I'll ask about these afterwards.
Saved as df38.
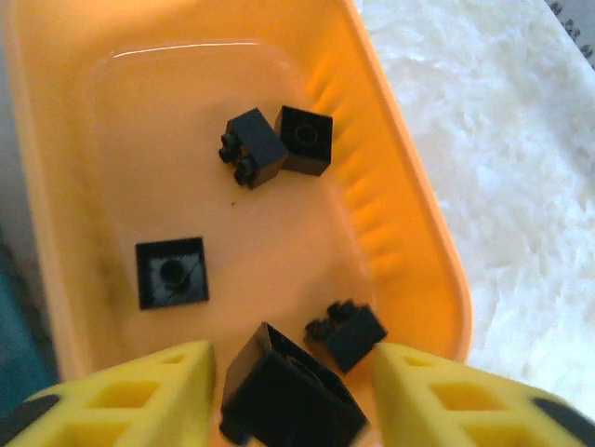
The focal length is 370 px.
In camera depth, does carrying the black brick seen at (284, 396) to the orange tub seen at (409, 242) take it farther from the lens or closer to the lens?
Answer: farther
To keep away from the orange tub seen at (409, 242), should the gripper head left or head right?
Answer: left
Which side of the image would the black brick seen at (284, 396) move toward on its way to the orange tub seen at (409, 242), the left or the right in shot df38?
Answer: right
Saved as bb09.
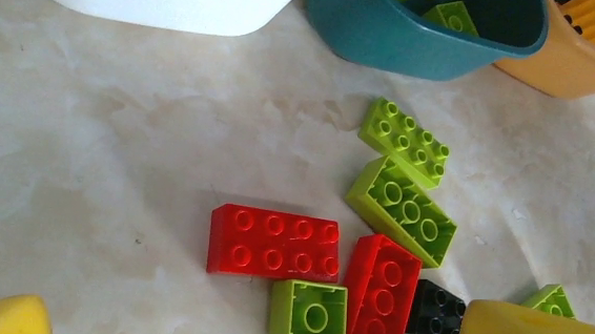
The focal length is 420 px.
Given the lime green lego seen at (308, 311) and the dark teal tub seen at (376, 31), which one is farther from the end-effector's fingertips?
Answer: the dark teal tub
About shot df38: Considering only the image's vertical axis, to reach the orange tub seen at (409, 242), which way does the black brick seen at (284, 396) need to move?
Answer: up
